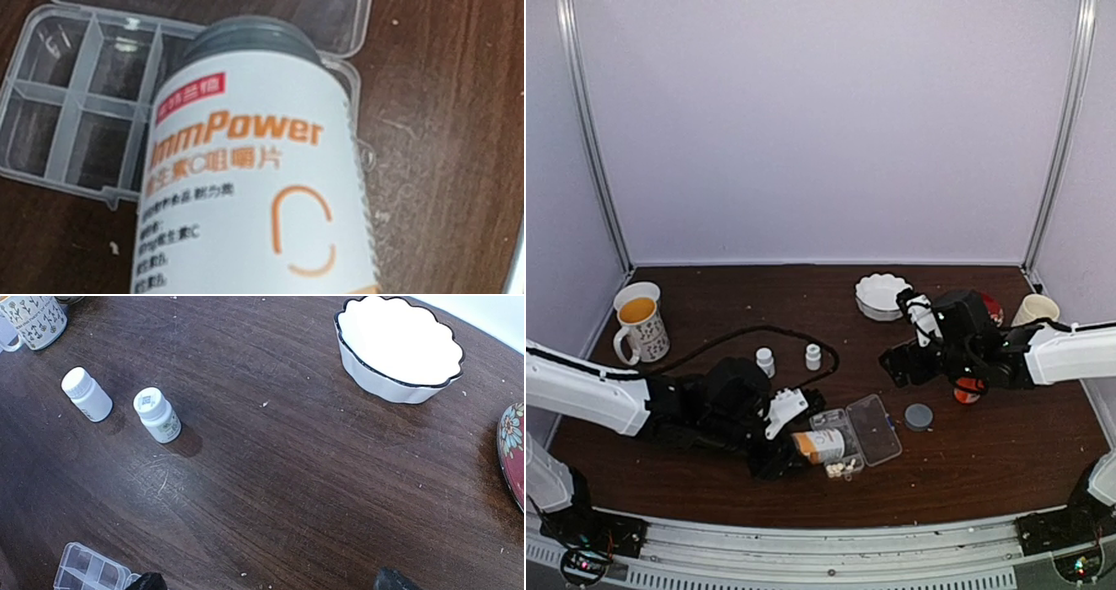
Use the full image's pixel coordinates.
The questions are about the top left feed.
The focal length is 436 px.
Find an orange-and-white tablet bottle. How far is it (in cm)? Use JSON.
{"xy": [256, 232], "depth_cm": 6.7}
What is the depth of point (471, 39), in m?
0.193
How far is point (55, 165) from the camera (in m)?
0.135
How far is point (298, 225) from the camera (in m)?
0.068
